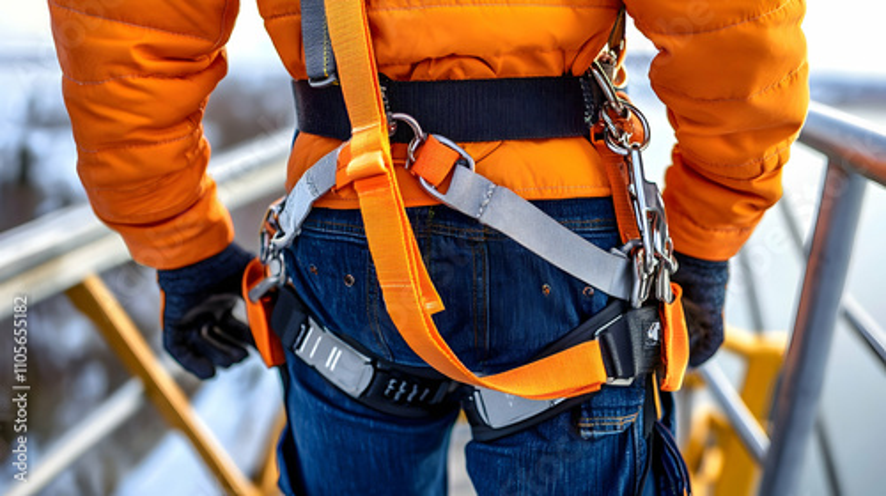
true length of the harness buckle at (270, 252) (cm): 10.4
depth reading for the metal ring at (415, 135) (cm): 88.7
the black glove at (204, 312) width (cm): 10.1
